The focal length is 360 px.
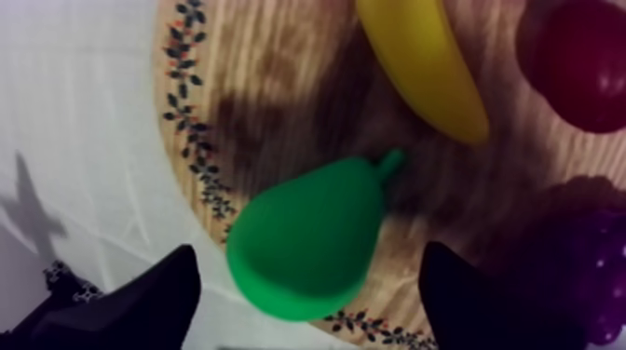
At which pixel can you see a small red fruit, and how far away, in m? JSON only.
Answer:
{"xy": [582, 66], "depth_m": 0.090}

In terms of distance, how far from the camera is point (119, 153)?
0.758 feet

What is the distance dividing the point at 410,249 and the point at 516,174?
0.067 metres

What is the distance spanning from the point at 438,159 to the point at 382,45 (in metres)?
0.065

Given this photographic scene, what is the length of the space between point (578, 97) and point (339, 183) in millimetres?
98

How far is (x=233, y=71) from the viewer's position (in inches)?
6.77

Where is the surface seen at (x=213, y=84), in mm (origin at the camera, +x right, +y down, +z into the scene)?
(-57, -48, 177)

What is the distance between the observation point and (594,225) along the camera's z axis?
11.5 cm

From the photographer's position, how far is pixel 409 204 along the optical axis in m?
0.174

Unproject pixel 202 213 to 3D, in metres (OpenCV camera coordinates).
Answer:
(-0.073, 0.022, 0.209)

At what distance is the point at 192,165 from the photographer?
0.198 metres

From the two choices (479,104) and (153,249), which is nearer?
(479,104)

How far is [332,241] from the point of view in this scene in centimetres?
14.0

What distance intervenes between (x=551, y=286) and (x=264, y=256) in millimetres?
119

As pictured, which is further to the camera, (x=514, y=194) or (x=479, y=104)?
(x=514, y=194)

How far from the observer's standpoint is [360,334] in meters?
0.213

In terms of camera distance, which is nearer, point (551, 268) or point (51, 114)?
point (551, 268)

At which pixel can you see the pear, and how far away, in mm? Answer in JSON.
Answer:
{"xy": [312, 237], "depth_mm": 139}

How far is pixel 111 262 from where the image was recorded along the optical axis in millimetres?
298

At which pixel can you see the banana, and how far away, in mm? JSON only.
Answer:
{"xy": [425, 66], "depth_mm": 115}
